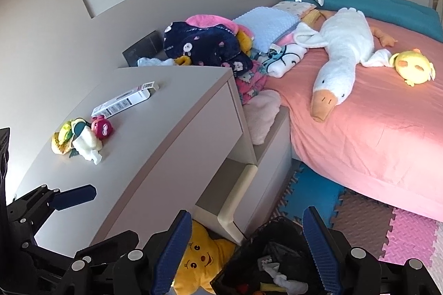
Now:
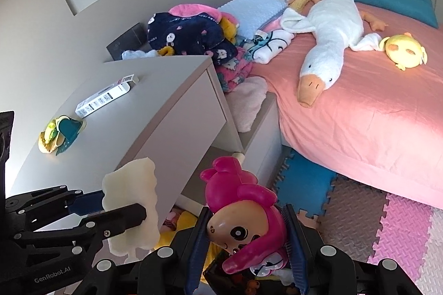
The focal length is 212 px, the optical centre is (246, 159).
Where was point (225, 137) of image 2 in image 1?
[240, 148]
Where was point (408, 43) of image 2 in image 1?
[417, 59]
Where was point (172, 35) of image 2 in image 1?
[189, 45]
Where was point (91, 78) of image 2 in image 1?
[106, 82]
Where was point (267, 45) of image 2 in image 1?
[281, 59]
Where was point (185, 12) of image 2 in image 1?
[201, 23]
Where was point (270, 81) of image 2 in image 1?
[284, 94]
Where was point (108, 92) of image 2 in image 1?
[128, 98]
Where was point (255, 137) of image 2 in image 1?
[268, 149]
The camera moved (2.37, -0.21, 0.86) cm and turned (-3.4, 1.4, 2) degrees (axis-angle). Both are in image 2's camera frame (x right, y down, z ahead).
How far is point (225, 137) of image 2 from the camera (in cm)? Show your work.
Match in image 1: (240, 148)
Lens distortion: small
With the camera's turn undone = (240, 148) rotated by (3.4, -1.4, -2) degrees = (234, 136)
Shift in x = 234 - 225 = 9 px, too small to triangulate
Depth ≈ 56.3 cm
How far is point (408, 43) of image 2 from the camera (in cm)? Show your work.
Match in image 1: (417, 59)
Lens distortion: too large to triangulate
Depth ≈ 58.2 cm
